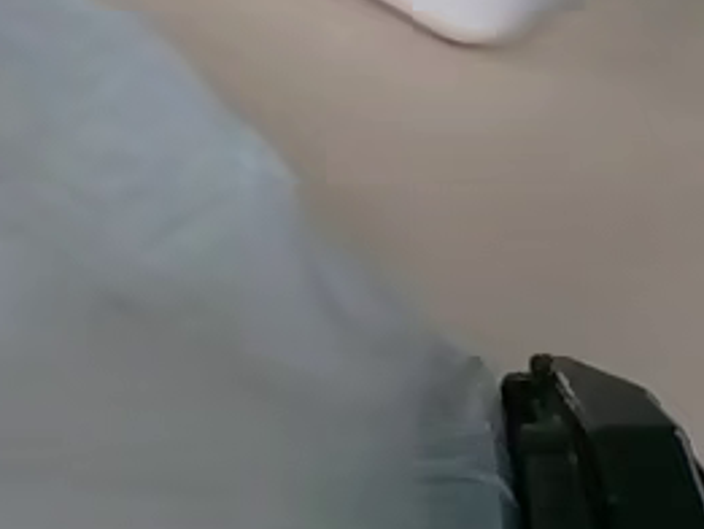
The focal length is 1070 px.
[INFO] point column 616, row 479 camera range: 2.7 in
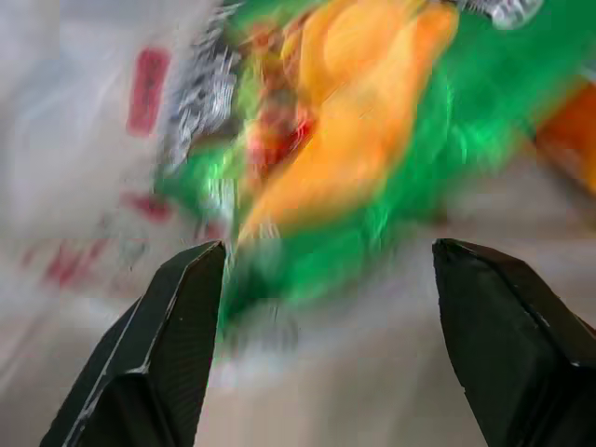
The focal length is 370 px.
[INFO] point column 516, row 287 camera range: 2.6 in
